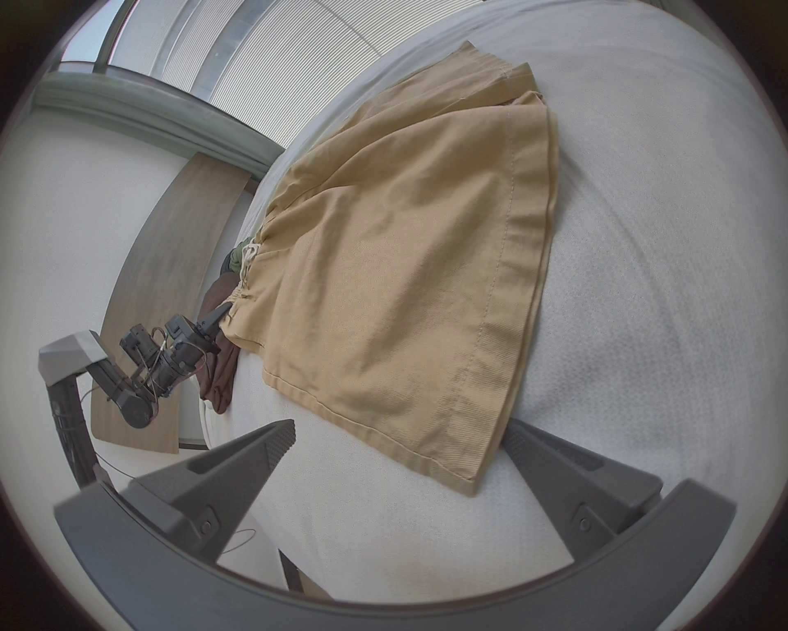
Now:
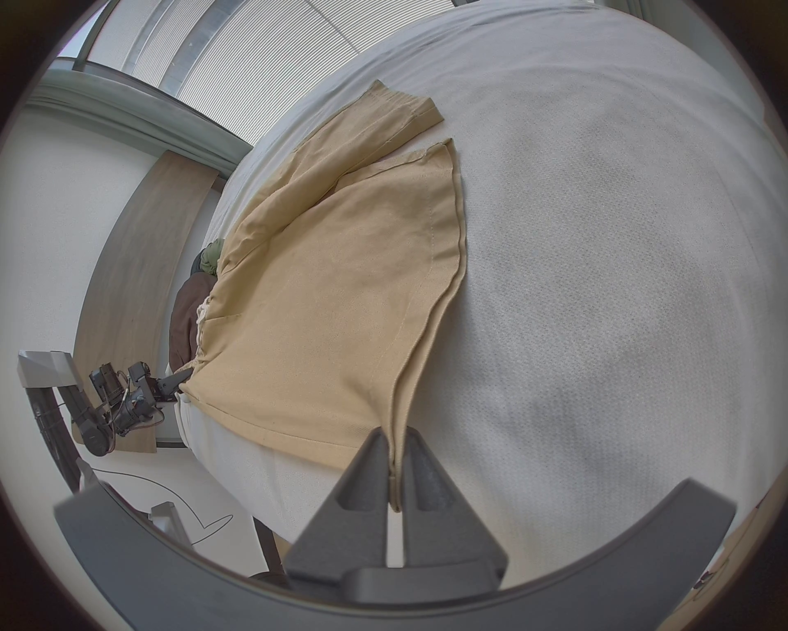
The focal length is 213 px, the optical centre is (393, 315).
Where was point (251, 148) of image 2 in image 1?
[285, 149]
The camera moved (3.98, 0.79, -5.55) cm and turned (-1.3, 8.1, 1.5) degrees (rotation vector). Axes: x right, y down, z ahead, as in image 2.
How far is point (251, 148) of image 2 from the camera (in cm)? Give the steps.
Same point in image 1: (285, 149)
Lens distortion: too large to triangulate
Depth ≈ 88.3 cm
